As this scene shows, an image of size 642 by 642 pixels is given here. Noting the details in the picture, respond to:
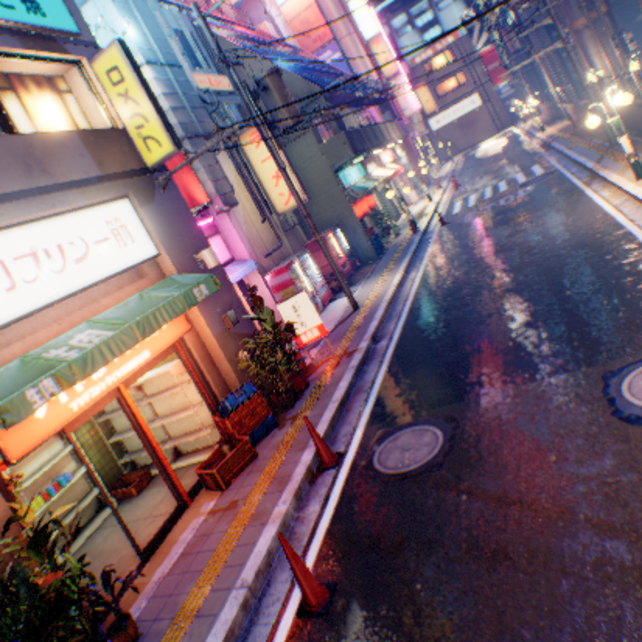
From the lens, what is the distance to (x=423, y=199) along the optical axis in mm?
33211

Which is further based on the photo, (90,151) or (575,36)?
(575,36)

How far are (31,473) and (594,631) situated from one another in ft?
29.5

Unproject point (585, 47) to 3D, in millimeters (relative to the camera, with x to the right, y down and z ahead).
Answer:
(14366, -15200, 27940)

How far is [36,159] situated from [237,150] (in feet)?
36.8

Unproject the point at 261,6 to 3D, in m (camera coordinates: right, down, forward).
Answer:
(-4.93, -26.05, 38.48)

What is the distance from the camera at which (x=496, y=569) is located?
16.3ft

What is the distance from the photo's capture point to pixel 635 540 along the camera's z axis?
4641mm

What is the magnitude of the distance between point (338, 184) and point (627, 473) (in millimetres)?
17589

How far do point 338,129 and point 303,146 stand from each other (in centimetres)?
161

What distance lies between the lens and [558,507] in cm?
530

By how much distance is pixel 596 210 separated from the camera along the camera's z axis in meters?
13.4

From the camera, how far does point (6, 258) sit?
6629 mm

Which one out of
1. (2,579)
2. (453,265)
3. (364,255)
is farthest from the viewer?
(364,255)

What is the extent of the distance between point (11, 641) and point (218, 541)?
2.65 meters

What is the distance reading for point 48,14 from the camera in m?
8.72

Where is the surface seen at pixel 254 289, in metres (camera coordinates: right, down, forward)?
(-1.53, -0.74, 10.95)

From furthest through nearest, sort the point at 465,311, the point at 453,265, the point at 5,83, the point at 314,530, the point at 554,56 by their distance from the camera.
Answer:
the point at 554,56 → the point at 453,265 → the point at 465,311 → the point at 5,83 → the point at 314,530

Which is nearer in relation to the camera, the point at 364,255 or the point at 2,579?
the point at 2,579

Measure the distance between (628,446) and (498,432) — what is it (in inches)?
59.1

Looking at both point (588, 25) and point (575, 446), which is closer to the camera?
point (575, 446)

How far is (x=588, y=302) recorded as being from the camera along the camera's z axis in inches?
353

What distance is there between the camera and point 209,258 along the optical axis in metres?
10.2
